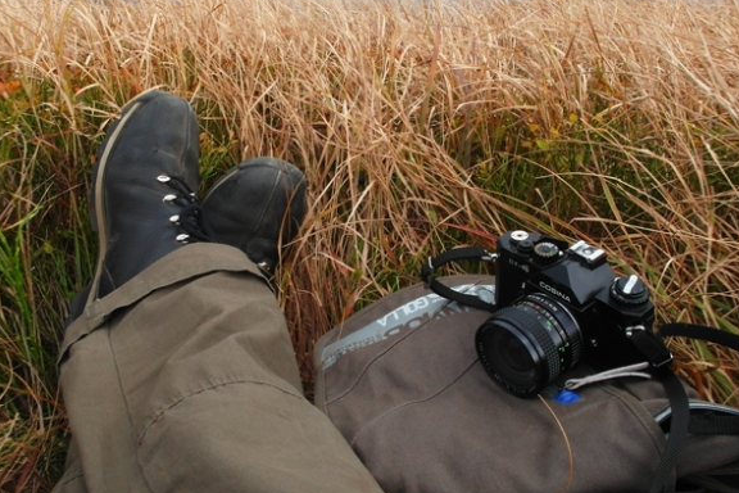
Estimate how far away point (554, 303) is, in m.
0.608
